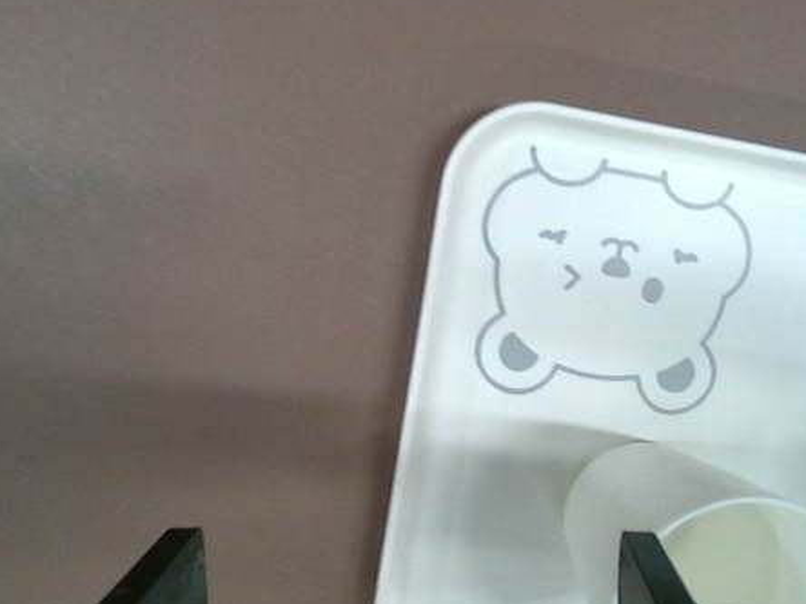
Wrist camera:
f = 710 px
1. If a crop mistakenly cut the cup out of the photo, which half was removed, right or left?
Right.
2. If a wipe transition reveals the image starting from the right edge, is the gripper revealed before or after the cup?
After.
